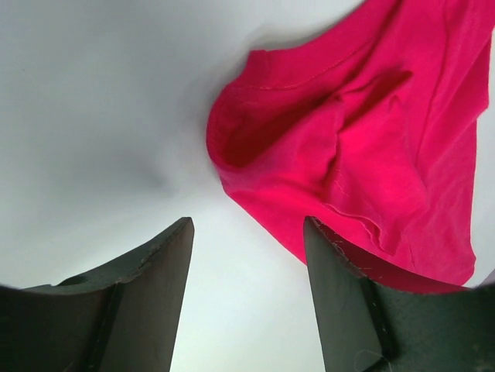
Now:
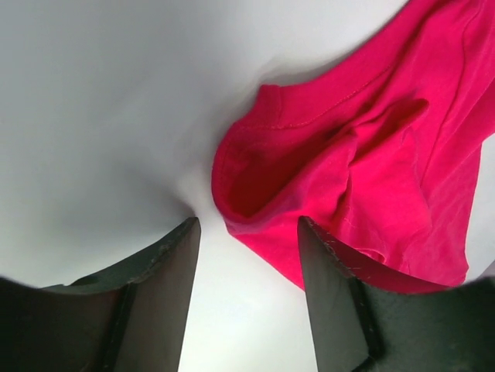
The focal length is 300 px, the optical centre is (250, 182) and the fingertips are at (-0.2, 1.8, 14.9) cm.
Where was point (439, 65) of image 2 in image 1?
[422, 38]
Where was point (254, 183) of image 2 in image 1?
[246, 140]
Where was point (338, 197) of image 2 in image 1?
[328, 161]
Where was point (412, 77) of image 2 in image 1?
[396, 48]
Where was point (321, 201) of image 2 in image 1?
[311, 164]
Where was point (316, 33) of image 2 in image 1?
[301, 3]
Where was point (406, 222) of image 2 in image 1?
[403, 199]
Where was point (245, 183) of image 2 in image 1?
[237, 140]
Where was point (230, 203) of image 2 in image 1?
[225, 158]
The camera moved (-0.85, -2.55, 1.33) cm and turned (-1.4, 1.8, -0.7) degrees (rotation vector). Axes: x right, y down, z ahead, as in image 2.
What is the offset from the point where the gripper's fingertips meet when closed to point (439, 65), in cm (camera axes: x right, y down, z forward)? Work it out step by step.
Same point in image 1: (422, 38)
Lens distortion: small
With the camera's turn undone = (422, 38) rotated by (1.4, -1.8, 0.7) degrees = (413, 34)
Disparity in y = 34 − 65 = -31 px
Pixels from centre = 34 − 182 = -148 px
Depth = (focal length × move down − pixels from centre × move ahead) / disparity = (300 × (-2.55) − (-148) × 1.33) / (-31) = (-765 − (-196.84)) / (-31) = -568.16 / (-31) = 18.3 cm
Right of the camera = (x − centre x) × depth / focal length = (439 − 250) × 18.3 / 300 = 11.5 cm
Down from the camera = (y − centre y) × depth / focal length = (65 − 182) × 18.3 / 300 = -7.1 cm
Offset = (right, down, depth) − fingertips = (11.5, -7.1, 18.3) − (-0.2, 1.8, 14.9) = (11.7, -8.9, 3.4) cm
Is that point where the fingertips would close? no
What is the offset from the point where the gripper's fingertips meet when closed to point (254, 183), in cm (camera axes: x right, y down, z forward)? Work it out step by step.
Same point in image 1: (246, 140)
Lens distortion: small
With the camera's turn undone = (246, 140) rotated by (1.4, -1.8, 0.7) degrees = (237, 132)
Disparity in y = 132 − 183 = -51 px
Pixels from centre = 132 − 182 = -50 px
Depth = (focal length × move down − pixels from centre × move ahead) / disparity = (300 × (-2.55) − (-50) × 1.33) / (-51) = (-765 − (-66.5)) / (-51) = -698.5 / (-51) = 13.7 cm
Right of the camera = (x − centre x) × depth / focal length = (254 − 250) × 13.7 / 300 = 0.2 cm
Down from the camera = (y − centre y) × depth / focal length = (183 − 182) × 13.7 / 300 = 0.0 cm
Offset = (right, down, depth) − fingertips = (0.2, 0.0, 13.7) − (-0.2, 1.8, 14.9) = (0.4, -1.8, -1.2) cm
Is that point where the fingertips would close? no
